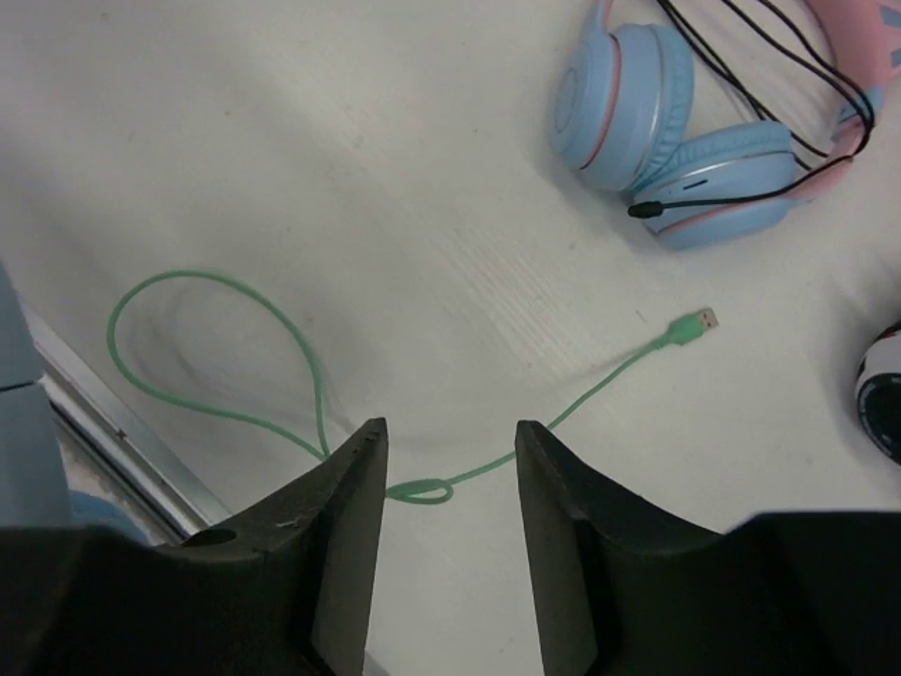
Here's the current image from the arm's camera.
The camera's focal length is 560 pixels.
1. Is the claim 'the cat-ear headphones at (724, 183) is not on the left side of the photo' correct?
yes
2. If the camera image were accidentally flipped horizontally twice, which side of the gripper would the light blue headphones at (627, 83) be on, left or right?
right
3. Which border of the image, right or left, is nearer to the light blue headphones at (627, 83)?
right
